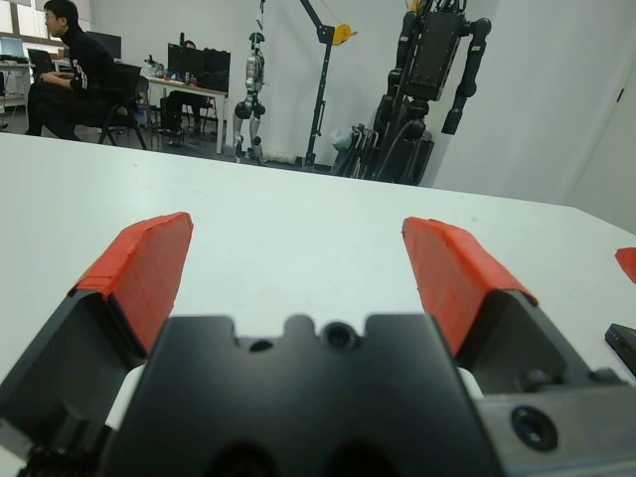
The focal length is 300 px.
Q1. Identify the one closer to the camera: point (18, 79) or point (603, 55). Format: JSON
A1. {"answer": "point (603, 55)"}

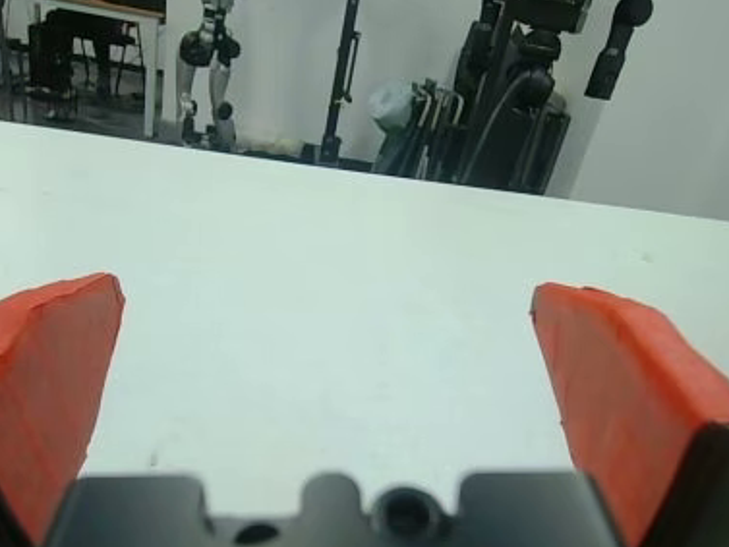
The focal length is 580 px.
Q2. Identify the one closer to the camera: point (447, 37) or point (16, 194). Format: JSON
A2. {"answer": "point (16, 194)"}

